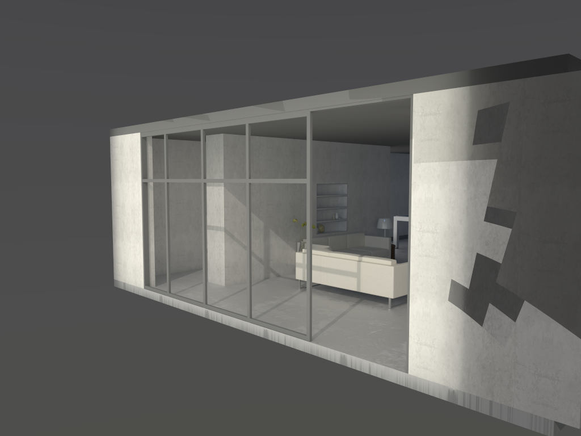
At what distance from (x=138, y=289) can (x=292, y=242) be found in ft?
9.38

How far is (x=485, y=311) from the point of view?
4010mm

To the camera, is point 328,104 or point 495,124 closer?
point 495,124

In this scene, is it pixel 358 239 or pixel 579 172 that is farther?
pixel 358 239

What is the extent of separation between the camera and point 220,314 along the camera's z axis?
664 centimetres

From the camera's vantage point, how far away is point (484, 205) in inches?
156

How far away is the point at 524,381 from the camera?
382cm

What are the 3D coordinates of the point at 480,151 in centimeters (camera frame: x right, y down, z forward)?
(150, -53, 397)

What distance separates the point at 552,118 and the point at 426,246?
1.41m

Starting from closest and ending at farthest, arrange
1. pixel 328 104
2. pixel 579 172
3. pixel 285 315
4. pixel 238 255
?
pixel 579 172
pixel 328 104
pixel 285 315
pixel 238 255

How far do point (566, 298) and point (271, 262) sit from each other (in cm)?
592

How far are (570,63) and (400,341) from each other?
3211 mm

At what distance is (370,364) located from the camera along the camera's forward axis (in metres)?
4.88

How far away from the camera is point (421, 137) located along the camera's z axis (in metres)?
4.34

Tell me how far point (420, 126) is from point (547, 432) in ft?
8.44

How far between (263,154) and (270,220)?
118 centimetres

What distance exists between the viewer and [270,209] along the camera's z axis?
895cm

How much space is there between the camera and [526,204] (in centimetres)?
374

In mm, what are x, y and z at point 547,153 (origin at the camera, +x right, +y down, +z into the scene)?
(1845, -463, 3616)

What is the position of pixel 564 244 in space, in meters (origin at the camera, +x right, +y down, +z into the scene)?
(1.94, 0.19, 3.56)

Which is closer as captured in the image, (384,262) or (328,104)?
(328,104)

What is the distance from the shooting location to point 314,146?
963 centimetres

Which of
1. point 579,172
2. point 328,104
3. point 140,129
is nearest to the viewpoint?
point 579,172
